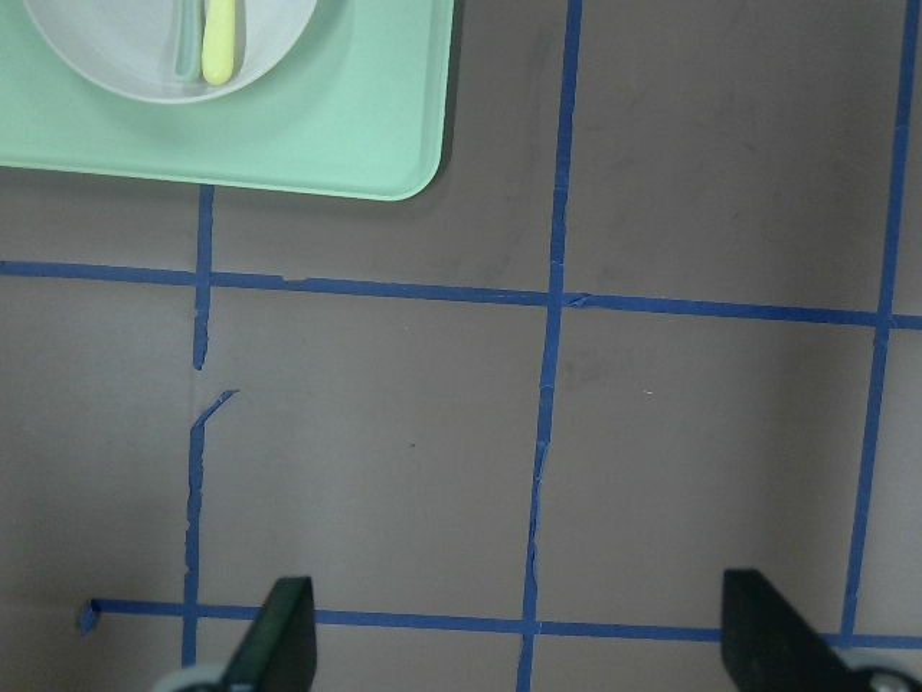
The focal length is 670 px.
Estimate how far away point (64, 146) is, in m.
0.452
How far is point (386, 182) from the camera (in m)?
0.459
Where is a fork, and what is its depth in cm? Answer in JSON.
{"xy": [221, 43], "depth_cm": 44.2}
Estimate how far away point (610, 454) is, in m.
0.479
